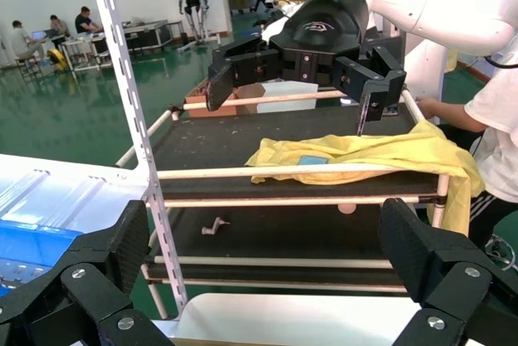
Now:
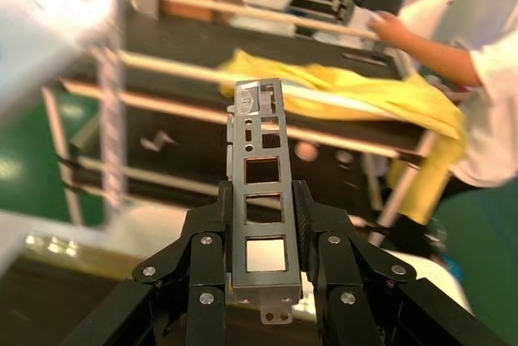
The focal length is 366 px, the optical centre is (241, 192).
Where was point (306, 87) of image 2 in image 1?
[324, 158]
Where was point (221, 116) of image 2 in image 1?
[257, 200]
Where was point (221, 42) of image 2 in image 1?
[249, 133]
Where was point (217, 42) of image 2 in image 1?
[246, 134]
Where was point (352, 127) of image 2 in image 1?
[373, 185]
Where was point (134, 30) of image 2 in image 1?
[176, 140]
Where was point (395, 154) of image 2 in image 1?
[419, 199]
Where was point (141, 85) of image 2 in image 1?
[189, 191]
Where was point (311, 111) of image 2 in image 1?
[331, 180]
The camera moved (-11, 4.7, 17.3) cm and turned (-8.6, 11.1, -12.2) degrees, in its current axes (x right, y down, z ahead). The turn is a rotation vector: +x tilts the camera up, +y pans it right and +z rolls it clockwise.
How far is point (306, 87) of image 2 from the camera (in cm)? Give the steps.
Same point in image 1: (324, 158)
Lens distortion: small
Corrected for the turn = (324, 158) rotated by (8.6, -11.1, 12.2) degrees = (264, 114)
Shift in x = 264 - 306 = -42 px
Pixels from centre = 264 - 241 = 23 px
Depth = (focal length × move right - pixels from centre × move ahead) / shift = (366 × (-11) - 23 × 17.3) / (-42) = (-4026 - 397.9) / (-42) = -4423.9 / (-42) = 105.3 cm
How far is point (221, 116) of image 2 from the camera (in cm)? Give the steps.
Same point in image 1: (257, 200)
Lens distortion: small
Corrected for the turn = (257, 200) rotated by (8.6, -11.1, 12.2) degrees = (190, 140)
Shift in x = 190 - 221 = -31 px
Pixels from centre = 190 - 241 = -51 px
Depth = (focal length × move right - pixels from centre × move ahead) / shift = (366 × (-11) - (-51) × 17.3) / (-31) = (-4026 - (-882.3)) / (-31) = -3143.7 / (-31) = 101.4 cm
